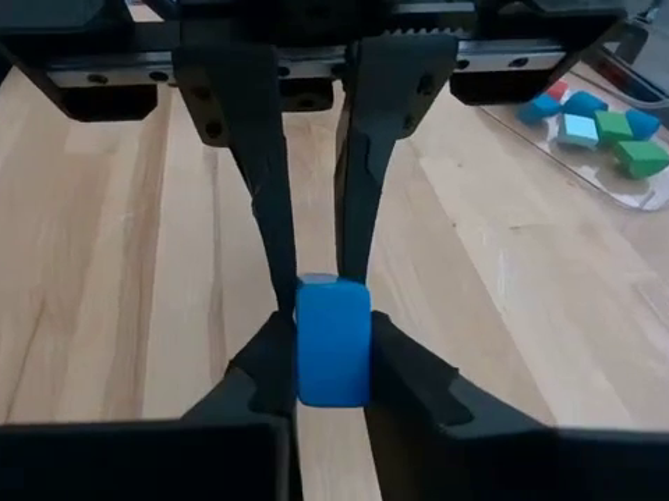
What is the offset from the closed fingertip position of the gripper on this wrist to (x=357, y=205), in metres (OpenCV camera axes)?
(0.006, -0.033, 0.026)

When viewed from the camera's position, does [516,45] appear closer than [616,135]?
Yes

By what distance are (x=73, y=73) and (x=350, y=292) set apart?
0.113m

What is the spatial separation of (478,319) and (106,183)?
1.034ft

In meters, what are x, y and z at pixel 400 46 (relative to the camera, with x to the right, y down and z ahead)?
(0.018, -0.058, 0.129)

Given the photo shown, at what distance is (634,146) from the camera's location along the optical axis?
17.58 inches

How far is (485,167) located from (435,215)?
0.094 metres

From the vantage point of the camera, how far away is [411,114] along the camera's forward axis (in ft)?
0.465

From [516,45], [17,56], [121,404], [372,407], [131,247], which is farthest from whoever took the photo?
[131,247]

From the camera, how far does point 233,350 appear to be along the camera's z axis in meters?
0.277

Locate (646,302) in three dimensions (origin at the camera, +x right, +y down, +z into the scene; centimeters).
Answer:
(22.5, 3.8, 34.5)

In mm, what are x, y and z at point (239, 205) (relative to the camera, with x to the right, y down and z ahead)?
(-80, -38, 368)

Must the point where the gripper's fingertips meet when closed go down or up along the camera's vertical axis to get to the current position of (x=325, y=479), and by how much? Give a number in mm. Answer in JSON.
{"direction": "down", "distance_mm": 100}

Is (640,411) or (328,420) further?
(640,411)

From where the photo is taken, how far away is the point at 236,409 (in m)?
0.060

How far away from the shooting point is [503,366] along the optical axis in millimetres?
293

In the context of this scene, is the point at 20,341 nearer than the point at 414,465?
No

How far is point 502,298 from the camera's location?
33.2cm

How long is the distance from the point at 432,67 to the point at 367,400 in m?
0.096

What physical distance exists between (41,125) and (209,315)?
28.8 centimetres

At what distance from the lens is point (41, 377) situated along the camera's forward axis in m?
0.248

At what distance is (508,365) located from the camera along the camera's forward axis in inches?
11.59

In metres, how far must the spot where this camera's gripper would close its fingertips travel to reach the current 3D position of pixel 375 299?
0.210

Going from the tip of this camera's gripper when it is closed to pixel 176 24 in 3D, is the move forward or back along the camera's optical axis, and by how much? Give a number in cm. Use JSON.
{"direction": "forward", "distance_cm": 2.9}

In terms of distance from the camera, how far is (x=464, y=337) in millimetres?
305

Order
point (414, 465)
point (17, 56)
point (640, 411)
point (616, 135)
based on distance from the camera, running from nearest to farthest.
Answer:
1. point (414, 465)
2. point (17, 56)
3. point (640, 411)
4. point (616, 135)

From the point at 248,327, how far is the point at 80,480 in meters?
0.261
